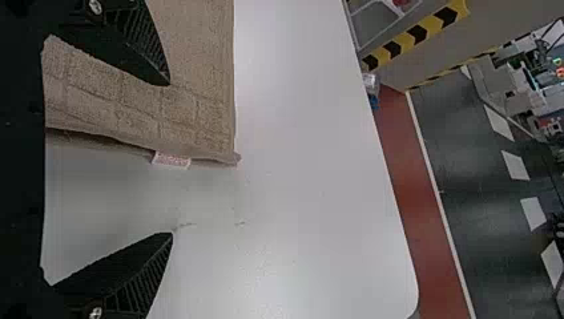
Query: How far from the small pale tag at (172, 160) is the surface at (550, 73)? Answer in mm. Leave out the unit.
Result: 10329
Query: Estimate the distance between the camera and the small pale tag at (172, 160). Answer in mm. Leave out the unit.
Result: 217
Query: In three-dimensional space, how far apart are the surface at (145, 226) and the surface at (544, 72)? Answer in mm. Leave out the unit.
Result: 10342
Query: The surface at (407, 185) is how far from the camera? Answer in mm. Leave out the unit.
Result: 2303
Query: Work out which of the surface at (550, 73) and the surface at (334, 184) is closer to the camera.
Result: surface at (334, 184)
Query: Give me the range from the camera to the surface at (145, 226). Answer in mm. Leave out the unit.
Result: 190
